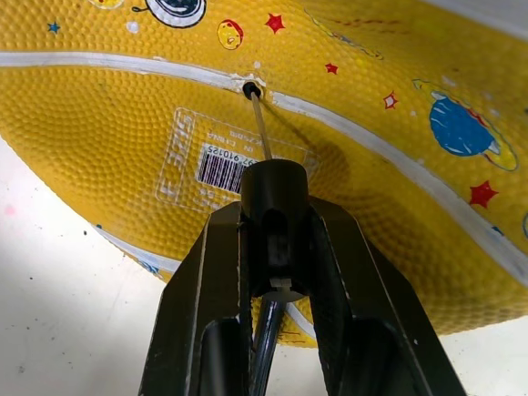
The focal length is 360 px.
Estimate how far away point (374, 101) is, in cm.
9.0
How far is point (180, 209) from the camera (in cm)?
11.5
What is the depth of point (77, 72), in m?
0.109
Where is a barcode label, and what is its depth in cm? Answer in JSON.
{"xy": [221, 167], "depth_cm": 11.6}
